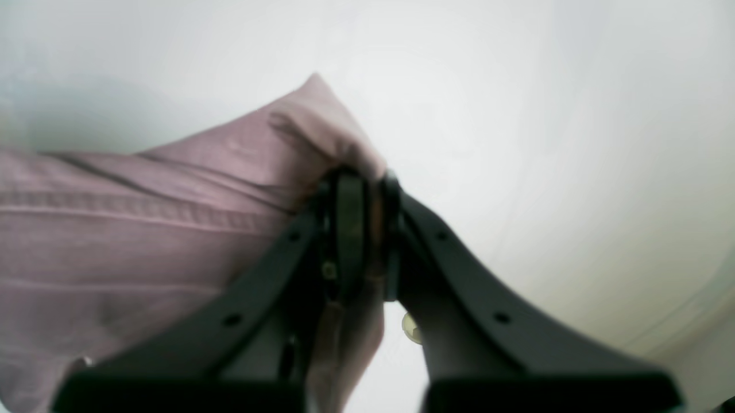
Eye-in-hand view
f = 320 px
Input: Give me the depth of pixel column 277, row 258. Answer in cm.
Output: About 7.8cm
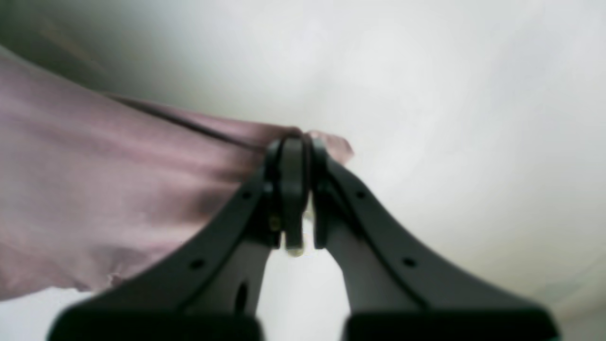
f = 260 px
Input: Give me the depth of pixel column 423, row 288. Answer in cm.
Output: About 5.1cm
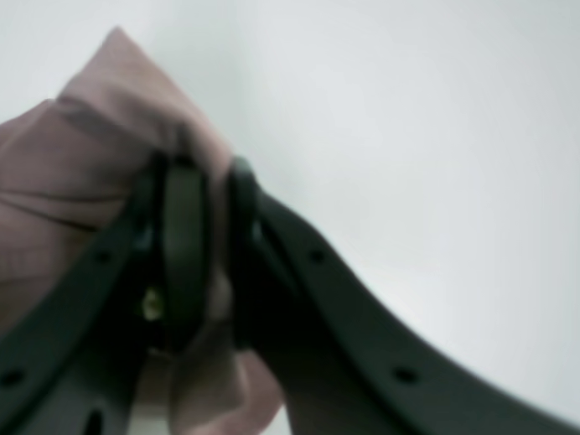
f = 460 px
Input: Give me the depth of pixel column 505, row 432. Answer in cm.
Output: About 5.5cm
